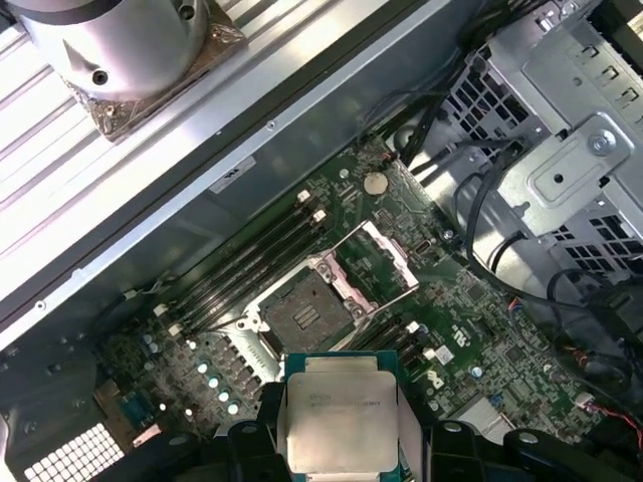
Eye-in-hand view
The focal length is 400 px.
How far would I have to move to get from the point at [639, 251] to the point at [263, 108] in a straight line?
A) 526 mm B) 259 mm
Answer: B
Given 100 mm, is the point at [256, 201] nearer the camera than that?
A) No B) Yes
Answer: A
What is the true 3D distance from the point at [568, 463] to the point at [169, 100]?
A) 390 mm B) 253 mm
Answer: A
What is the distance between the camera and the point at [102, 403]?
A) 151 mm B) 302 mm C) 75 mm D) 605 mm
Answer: B
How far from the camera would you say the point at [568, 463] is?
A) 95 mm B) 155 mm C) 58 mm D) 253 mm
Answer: A
